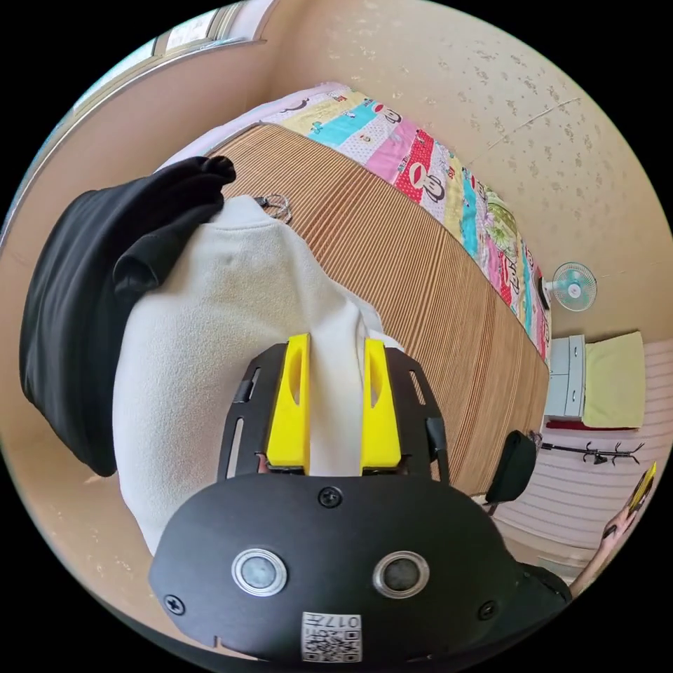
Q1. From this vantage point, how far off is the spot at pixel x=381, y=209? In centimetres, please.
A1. Roughly 51.2 centimetres from the viewpoint.

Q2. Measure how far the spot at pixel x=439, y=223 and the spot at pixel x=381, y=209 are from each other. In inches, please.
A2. Close to 10.3 inches.

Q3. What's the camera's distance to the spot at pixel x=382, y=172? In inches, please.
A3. Depth: 21.1 inches.

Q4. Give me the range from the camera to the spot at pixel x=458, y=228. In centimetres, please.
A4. 66.1 centimetres.

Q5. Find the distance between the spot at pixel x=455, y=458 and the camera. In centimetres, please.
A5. Roughly 54.6 centimetres from the viewpoint.

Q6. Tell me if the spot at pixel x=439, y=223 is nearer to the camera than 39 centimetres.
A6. No

